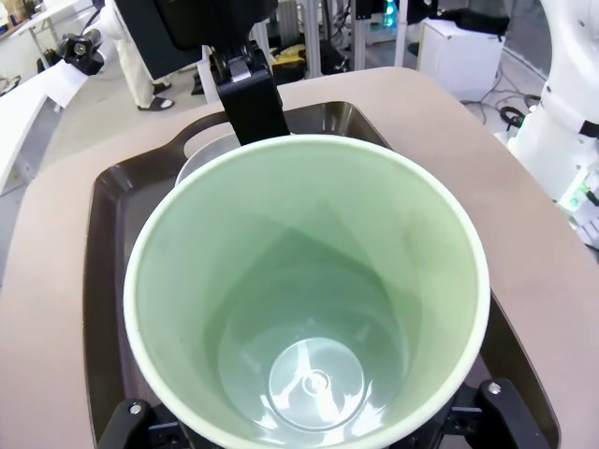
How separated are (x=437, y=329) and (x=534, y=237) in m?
0.238

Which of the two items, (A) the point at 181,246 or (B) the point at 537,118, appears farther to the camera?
(B) the point at 537,118

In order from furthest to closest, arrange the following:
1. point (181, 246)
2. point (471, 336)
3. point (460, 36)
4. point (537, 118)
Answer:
1. point (460, 36)
2. point (537, 118)
3. point (181, 246)
4. point (471, 336)

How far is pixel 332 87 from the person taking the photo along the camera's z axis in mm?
423

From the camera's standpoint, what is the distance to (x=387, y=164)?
0.107 meters

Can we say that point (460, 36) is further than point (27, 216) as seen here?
Yes

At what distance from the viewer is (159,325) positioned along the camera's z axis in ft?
0.308

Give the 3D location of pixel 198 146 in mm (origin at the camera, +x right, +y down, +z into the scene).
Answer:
(-104, -87, 336)

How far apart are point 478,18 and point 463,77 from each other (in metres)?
0.394

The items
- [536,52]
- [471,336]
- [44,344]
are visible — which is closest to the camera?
[471,336]

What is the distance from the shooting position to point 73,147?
6.630 ft

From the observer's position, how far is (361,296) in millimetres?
151

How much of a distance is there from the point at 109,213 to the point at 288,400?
25.2 centimetres

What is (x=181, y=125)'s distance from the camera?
1.289 ft

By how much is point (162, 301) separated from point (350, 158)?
78mm

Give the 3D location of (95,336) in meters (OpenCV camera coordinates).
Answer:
(-0.151, 0.079, 0.213)

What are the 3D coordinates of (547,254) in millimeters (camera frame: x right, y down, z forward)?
(228, 23, 252)

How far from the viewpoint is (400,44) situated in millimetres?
1834

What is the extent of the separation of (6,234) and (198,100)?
5.200 ft

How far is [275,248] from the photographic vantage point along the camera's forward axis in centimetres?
14.2

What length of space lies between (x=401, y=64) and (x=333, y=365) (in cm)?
224.2

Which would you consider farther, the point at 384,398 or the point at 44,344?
the point at 44,344

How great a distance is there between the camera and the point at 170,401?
68mm
